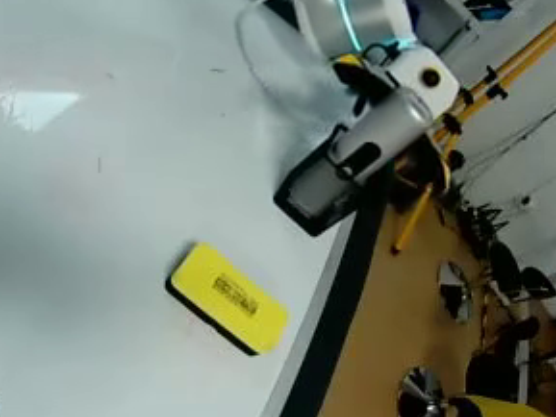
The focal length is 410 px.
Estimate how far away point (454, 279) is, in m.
2.084
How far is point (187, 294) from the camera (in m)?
0.335
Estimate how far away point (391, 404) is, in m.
1.455
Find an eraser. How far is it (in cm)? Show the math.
Pixel: (227, 298)
Endpoints: (179, 259), (280, 343)
Size in pixels = √((280 - 179)² + (343 - 259)²) = 131 px
Physical size ≈ 11.7 cm
Depth = focal length × physical size / size in pixels = 410 × 11.7 / 131 = 36.6 cm
